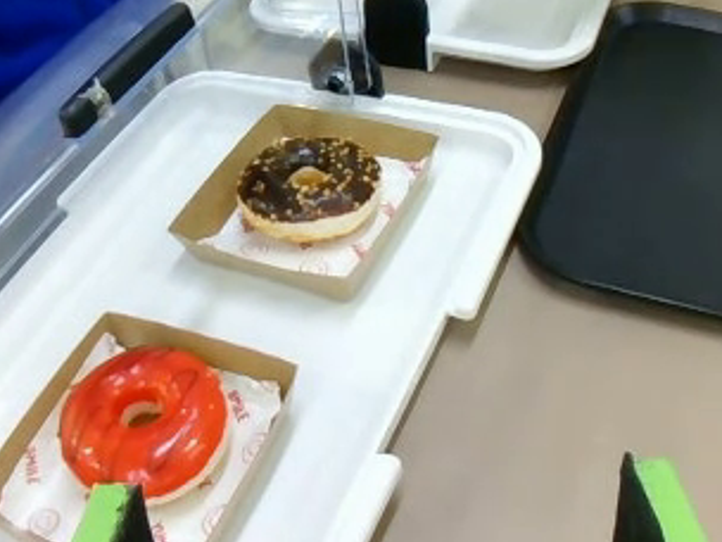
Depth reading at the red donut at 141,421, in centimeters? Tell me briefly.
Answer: Estimated at 43.8 cm.
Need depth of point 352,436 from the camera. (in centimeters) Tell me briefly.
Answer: 45.5 cm or so.
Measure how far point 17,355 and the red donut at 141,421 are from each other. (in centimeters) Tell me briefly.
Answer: Close to 12.8 cm.
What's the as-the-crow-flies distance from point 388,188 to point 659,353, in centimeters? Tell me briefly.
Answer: Best guess: 20.6 cm.
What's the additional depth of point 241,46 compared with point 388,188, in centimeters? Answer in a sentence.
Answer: Point 241,46 is farther by 17.2 cm.
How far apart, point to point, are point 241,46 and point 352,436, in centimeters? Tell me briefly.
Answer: Close to 41.6 cm.
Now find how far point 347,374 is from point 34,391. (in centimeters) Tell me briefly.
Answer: 19.1 cm
